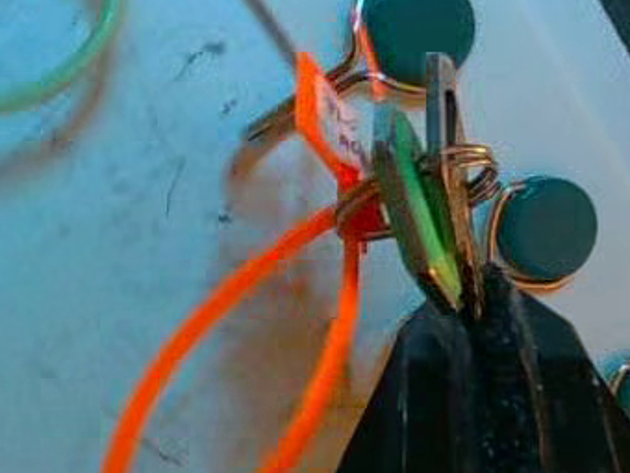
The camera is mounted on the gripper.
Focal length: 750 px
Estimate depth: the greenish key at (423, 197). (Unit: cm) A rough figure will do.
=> 9 centimetres
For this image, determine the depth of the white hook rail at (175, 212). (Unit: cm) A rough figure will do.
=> 14 centimetres
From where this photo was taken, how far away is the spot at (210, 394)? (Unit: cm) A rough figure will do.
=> 14 centimetres
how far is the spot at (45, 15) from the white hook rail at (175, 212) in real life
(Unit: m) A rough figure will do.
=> 0.04 metres
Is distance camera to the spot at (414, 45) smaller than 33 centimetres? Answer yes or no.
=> yes
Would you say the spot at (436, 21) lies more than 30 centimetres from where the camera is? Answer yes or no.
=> no
